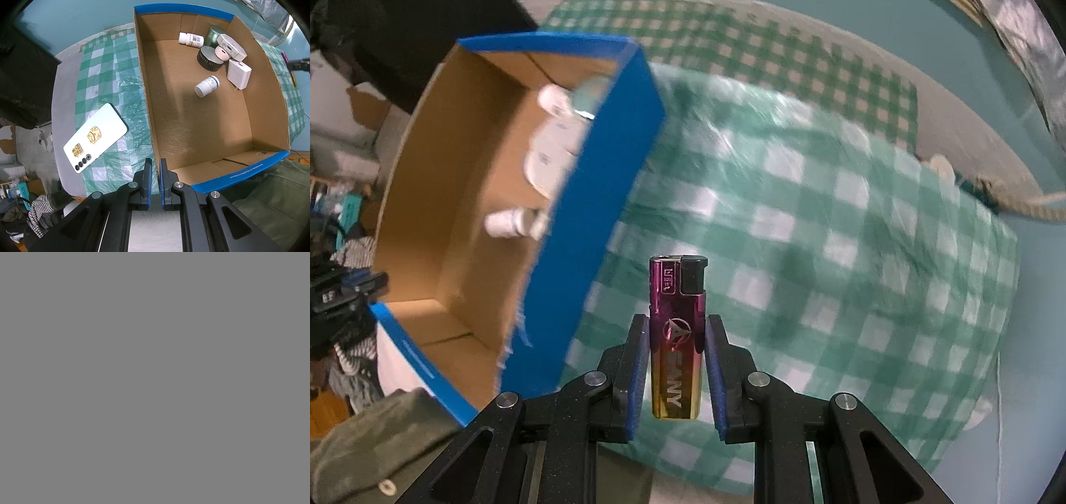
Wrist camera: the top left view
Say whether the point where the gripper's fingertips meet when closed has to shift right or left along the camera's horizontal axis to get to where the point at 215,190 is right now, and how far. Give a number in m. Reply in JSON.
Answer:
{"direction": "right", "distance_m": 0.061}

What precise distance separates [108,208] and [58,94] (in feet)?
1.07

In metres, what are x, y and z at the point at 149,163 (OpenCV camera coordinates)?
(-0.005, 0.031, 0.109)

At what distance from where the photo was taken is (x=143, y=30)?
0.630ft

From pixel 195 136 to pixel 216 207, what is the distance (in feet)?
0.55

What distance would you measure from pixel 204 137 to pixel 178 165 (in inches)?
2.87

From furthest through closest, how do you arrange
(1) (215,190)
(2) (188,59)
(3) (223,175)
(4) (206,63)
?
(2) (188,59)
(4) (206,63)
(3) (223,175)
(1) (215,190)

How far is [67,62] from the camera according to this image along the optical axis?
0.24 metres

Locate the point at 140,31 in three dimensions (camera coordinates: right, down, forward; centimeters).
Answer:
(-3.1, -21.8, 19.4)

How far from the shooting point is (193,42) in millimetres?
208

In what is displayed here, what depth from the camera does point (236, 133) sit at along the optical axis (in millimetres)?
208

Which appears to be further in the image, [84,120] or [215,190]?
[84,120]

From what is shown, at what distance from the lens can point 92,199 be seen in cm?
6.0

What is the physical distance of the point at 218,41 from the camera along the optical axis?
163 millimetres

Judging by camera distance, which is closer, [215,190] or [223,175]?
[215,190]

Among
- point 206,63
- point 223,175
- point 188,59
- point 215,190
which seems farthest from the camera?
point 188,59

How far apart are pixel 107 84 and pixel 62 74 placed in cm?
17.9

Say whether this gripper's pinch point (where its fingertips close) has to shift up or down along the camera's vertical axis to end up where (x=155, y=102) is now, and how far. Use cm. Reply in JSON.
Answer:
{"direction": "up", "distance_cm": 8.6}

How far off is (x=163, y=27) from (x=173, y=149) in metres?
0.26

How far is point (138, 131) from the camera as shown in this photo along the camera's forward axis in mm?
220

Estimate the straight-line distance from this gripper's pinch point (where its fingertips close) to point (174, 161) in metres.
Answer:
0.09

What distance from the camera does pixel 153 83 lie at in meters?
0.22

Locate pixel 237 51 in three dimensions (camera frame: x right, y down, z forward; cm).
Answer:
(15.3, -14.5, 14.2)

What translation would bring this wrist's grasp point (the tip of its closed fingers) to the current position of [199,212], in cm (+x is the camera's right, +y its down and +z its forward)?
(2.5, 1.1, -7.9)

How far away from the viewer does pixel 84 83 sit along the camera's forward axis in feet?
0.77
